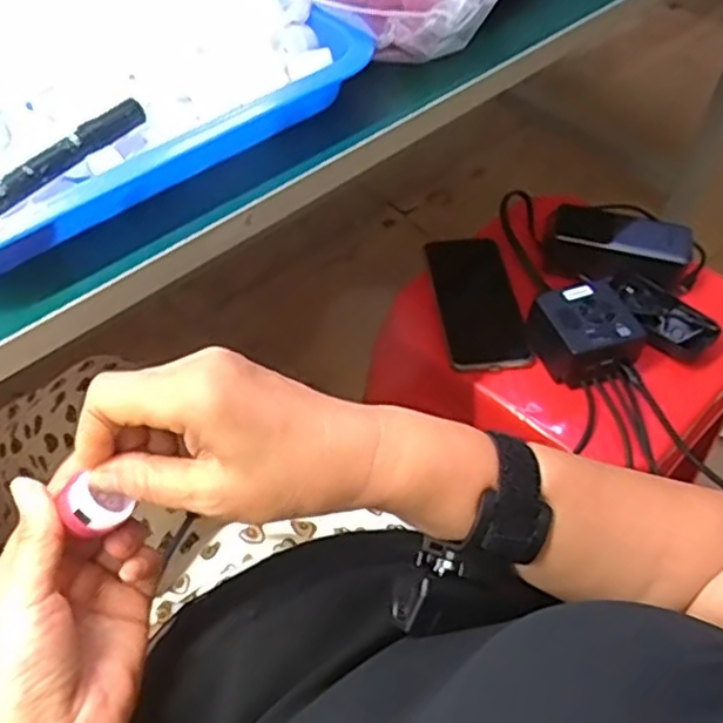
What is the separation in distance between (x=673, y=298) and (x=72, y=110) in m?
0.517

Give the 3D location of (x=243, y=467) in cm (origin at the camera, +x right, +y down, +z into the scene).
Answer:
(-4.8, 4.3, 29.6)

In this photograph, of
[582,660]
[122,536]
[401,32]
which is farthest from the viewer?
[401,32]

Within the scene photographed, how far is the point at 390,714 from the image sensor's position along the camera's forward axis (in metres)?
0.278

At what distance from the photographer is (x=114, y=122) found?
399 millimetres

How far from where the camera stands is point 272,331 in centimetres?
134.4

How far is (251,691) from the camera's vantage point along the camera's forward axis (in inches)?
13.74

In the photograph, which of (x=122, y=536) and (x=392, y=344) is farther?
(x=392, y=344)

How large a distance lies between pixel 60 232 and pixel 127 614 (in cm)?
19.1

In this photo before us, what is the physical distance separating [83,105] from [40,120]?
0.025 metres

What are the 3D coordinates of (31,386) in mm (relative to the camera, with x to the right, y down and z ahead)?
(-507, 41, 1135)

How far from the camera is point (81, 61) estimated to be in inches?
17.52

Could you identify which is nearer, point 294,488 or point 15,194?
point 294,488

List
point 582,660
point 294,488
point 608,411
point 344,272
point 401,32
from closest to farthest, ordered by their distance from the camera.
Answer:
point 582,660 → point 294,488 → point 401,32 → point 608,411 → point 344,272

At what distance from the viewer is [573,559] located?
333 millimetres

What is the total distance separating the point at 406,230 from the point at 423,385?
0.779m

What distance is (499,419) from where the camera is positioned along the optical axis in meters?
0.633

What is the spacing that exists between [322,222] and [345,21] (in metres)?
0.927

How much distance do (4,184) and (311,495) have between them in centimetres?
21.5

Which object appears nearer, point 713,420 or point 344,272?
point 713,420

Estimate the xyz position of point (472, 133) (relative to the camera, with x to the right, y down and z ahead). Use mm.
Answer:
(210, -427, 1442)

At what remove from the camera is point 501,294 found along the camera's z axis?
70.5 cm

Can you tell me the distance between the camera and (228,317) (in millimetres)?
1319
